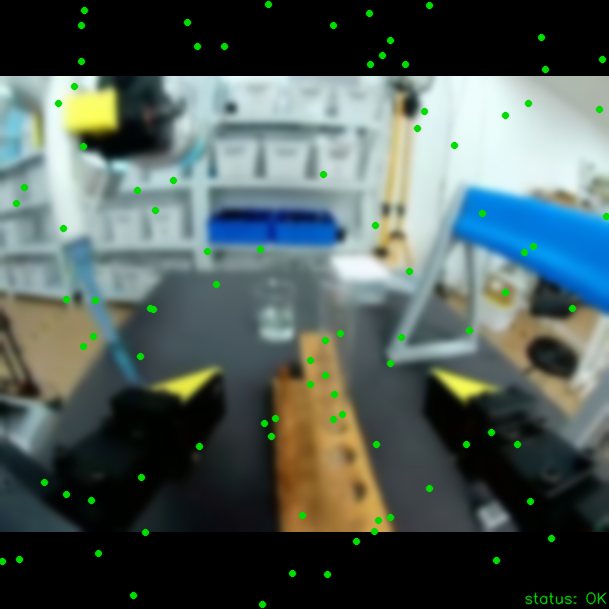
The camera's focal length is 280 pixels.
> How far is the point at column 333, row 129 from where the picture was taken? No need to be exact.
1845 mm
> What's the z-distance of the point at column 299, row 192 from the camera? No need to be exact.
2204 mm
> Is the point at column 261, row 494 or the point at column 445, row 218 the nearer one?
The point at column 261, row 494
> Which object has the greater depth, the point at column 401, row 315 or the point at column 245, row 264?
The point at column 245, row 264
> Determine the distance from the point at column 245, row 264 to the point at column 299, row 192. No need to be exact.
731 mm
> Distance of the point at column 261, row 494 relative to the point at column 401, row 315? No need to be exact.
431 mm
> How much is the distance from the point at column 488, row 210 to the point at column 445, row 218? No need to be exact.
69 mm
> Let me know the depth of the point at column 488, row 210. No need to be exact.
264 mm
